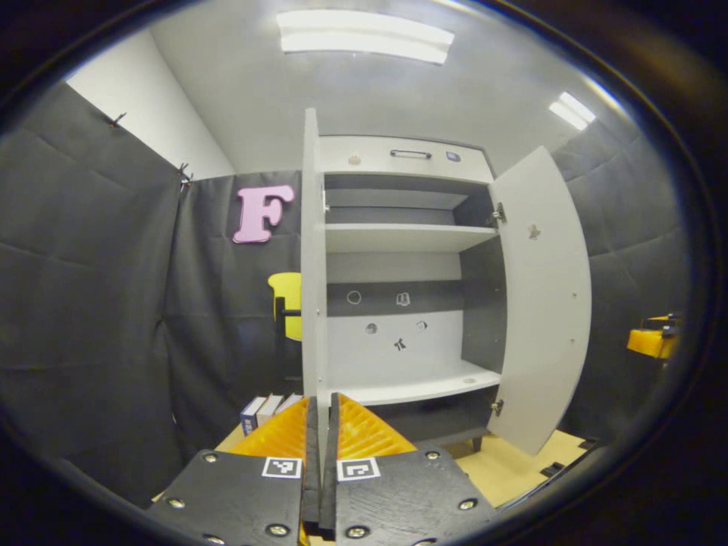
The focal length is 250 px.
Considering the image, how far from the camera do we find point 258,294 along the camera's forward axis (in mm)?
887

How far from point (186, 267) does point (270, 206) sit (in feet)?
1.579

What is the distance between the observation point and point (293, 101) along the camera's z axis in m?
1.510

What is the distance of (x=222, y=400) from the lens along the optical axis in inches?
30.30

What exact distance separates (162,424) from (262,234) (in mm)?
1181

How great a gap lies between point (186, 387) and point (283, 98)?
240.4cm

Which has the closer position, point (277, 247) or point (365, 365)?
point (365, 365)

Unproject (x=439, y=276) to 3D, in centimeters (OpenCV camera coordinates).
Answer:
(22.1, 1.0, 68.2)

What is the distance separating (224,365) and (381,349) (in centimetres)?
66.0

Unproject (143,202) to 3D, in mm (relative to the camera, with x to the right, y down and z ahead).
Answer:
(-1084, -428, 792)

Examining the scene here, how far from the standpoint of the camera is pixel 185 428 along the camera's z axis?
2.229ft

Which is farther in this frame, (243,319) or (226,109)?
(226,109)

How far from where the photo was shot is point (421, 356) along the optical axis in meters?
0.633

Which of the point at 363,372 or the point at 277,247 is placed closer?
the point at 363,372

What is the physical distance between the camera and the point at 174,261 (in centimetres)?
81.1

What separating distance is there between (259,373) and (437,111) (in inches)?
84.87

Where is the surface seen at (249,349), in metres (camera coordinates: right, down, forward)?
(-0.439, 0.344, 0.832)

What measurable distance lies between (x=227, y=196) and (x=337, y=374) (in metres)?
0.975

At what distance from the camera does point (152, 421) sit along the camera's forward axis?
586 mm

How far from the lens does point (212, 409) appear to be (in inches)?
29.54

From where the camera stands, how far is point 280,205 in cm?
99.6
